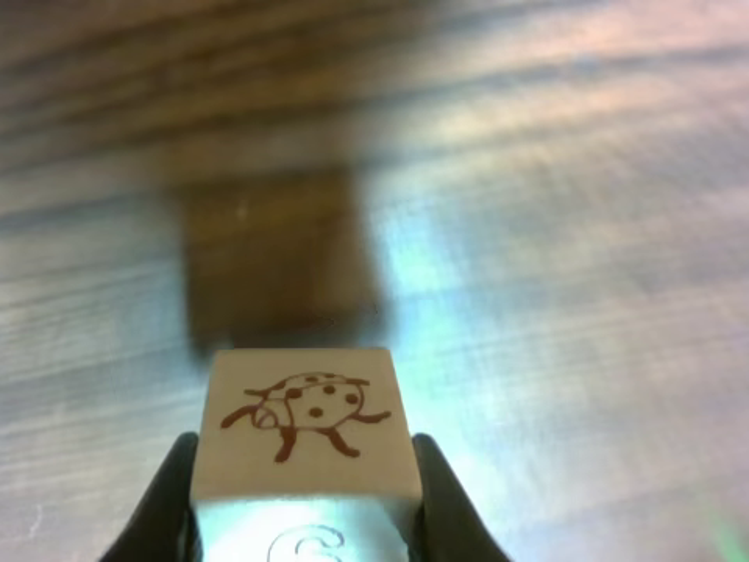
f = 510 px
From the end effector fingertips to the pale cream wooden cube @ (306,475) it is 26 millimetres.
